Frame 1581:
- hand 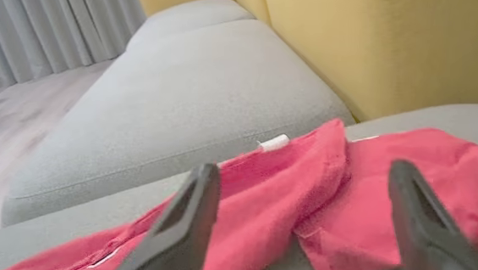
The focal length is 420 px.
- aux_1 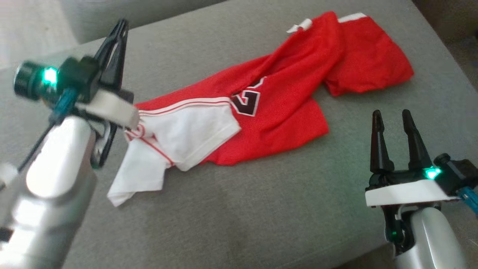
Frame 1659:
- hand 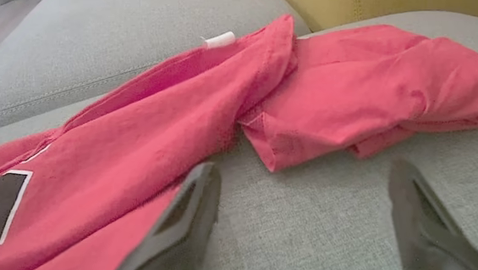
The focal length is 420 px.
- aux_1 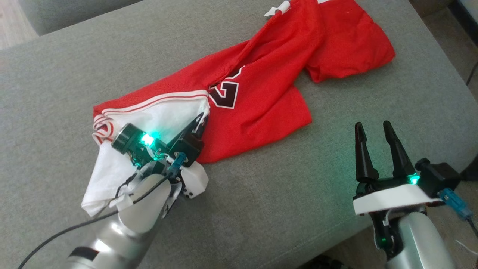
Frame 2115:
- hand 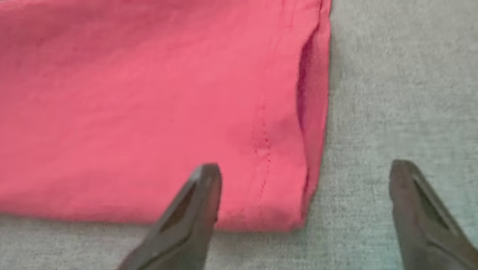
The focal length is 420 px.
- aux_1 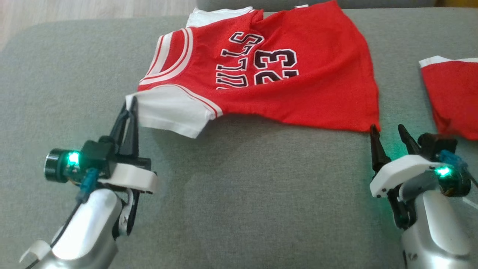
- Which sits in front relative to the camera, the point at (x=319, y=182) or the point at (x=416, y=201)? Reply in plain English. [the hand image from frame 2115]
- The point at (x=416, y=201) is closer to the camera.
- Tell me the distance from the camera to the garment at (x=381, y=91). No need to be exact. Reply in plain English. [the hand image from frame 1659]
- Somewhere near 223 mm.
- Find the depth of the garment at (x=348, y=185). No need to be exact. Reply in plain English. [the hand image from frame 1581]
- 278 mm or so.
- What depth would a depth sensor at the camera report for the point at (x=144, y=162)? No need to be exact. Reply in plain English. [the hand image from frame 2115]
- 149 mm, roughly.
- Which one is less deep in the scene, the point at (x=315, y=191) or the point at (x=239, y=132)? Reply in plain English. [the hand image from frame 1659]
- the point at (x=315, y=191)
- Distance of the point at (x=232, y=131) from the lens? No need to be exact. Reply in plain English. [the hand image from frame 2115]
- Approximately 146 mm.
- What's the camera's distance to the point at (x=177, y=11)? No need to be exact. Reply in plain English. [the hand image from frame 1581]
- The point at (x=177, y=11) sits about 2322 mm away.
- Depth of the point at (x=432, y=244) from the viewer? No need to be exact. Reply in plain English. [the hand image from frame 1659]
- Maybe 75 mm.
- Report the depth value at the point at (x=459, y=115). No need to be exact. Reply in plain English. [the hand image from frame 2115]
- That's 139 mm.
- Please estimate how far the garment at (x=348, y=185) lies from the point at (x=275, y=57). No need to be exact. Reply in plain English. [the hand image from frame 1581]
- I get 668 mm.
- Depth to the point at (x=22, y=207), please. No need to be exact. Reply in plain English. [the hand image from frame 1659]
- 255 mm from the camera.
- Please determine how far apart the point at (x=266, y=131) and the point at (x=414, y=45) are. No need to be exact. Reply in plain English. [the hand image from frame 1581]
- Around 247 mm.
